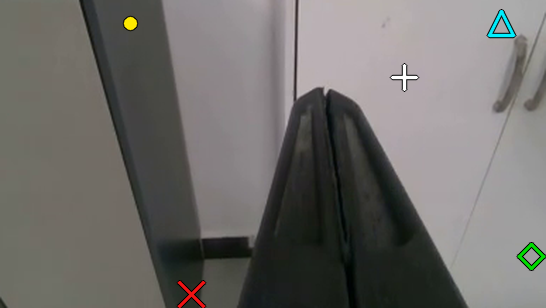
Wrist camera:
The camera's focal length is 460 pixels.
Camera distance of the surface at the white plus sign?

~38.1 cm.

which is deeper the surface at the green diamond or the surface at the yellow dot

The surface at the green diamond.

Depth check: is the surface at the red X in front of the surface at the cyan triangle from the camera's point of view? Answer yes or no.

No.

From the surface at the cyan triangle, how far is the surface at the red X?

~59.3 cm.

